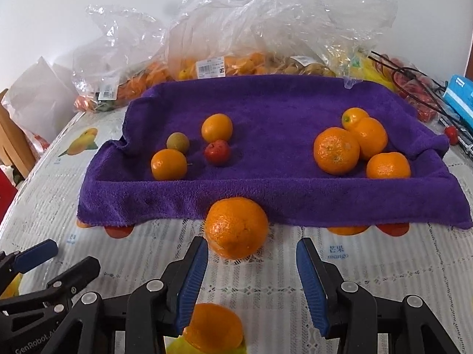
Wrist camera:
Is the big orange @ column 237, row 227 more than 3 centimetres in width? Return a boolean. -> True
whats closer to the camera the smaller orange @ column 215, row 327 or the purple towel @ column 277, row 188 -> The smaller orange.
